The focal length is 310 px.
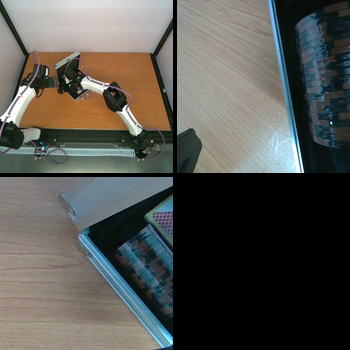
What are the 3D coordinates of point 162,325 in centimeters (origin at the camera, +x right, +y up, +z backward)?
(5.9, -4.9, -25.3)

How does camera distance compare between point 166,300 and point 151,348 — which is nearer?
point 166,300

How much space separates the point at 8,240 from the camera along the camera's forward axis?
0.27 metres

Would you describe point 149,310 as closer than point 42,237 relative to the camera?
Yes

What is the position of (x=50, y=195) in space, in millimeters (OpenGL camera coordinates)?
(-33, 63, -289)

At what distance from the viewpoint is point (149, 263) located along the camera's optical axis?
25.0 centimetres

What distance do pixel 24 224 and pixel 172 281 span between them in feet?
0.44

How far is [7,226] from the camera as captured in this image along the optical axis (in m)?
0.28

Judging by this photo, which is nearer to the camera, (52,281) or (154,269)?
(154,269)

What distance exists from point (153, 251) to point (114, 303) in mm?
58

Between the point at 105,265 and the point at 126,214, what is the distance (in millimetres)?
47

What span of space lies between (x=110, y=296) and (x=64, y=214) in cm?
8.5

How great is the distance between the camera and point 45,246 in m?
0.28

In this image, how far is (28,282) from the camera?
0.886 ft

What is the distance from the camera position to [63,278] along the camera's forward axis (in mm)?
276

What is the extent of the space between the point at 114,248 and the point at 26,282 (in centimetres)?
8.0

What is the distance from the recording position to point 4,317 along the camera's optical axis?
0.855 feet

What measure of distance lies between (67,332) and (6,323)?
53 millimetres

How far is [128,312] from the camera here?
280 millimetres

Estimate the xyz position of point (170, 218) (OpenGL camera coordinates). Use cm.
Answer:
(7.1, 3.8, -27.5)

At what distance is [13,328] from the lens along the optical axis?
260 millimetres
